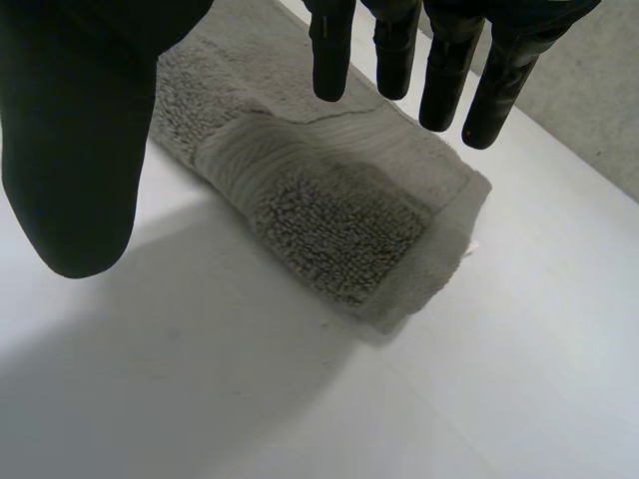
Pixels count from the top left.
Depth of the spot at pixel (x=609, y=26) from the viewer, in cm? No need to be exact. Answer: About 48 cm
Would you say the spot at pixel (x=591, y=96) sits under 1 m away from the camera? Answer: Yes
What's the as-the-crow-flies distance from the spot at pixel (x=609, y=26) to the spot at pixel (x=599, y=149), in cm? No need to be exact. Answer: About 15 cm
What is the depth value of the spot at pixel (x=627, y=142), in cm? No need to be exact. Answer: About 52 cm
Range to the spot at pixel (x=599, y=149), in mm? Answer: About 539 mm
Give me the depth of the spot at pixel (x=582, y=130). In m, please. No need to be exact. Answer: About 0.54 m
